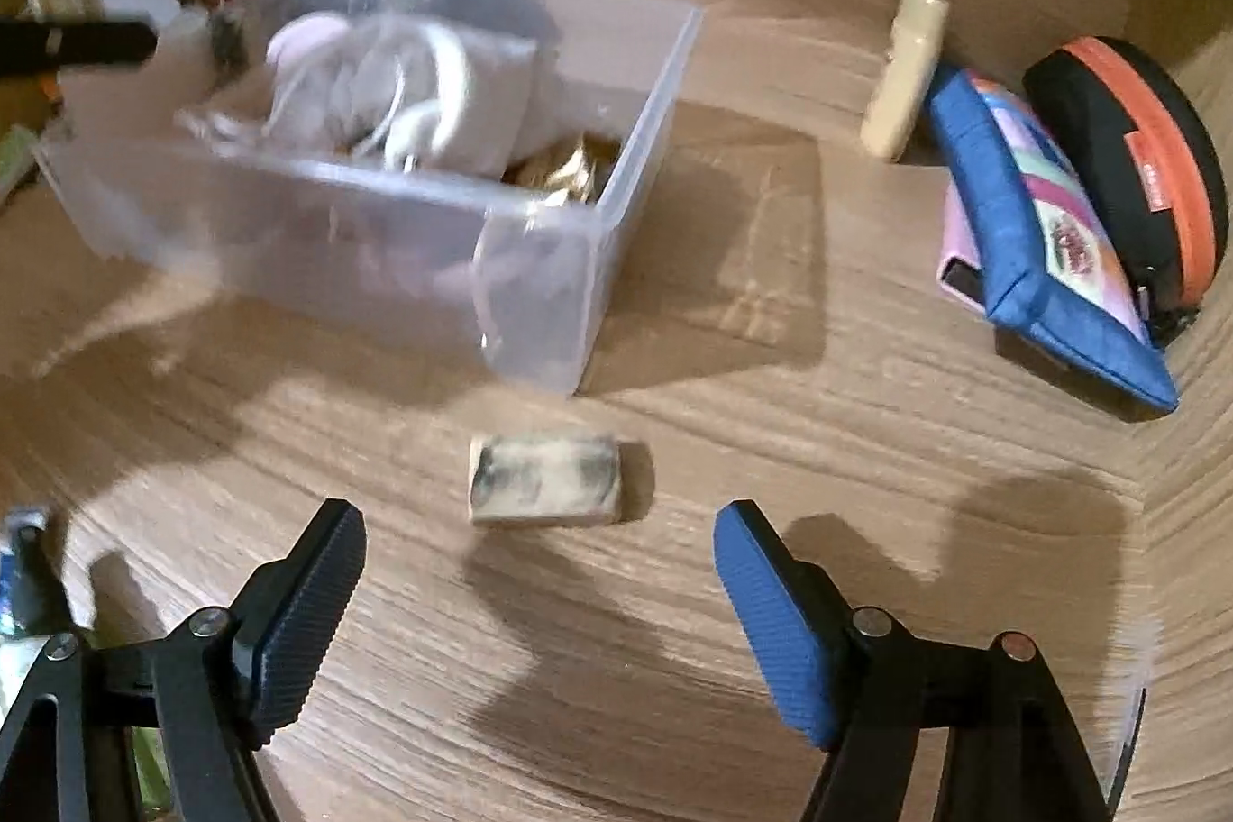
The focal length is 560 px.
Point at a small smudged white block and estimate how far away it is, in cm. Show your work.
Position in the image: (546, 481)
Endpoints: (470, 479), (620, 479)
Size in pixels = 620 - 470 = 150 px
Actual size ≈ 3.9 cm
Distance = focal length · actual size / size in pixels = 560 · 3.9 / 150 = 14.6 cm
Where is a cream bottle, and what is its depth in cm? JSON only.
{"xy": [906, 71], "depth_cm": 20.4}
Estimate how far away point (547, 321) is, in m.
0.140
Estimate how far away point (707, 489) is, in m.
0.149
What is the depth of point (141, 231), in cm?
18.4
